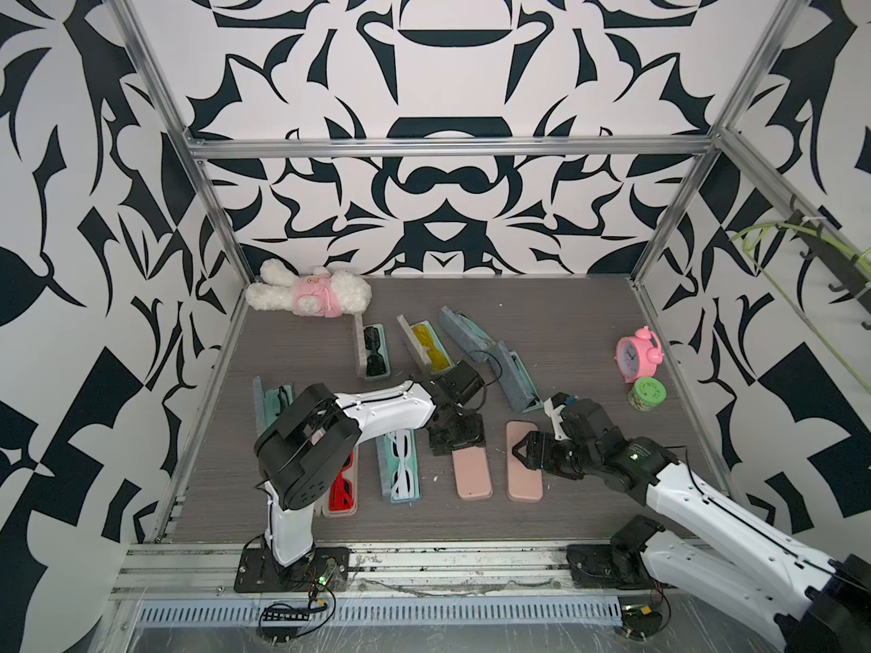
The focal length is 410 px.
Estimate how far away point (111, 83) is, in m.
0.760
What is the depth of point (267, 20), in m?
0.771
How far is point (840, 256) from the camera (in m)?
0.643
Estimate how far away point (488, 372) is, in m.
1.021
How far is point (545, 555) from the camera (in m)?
0.772
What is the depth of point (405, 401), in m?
0.607
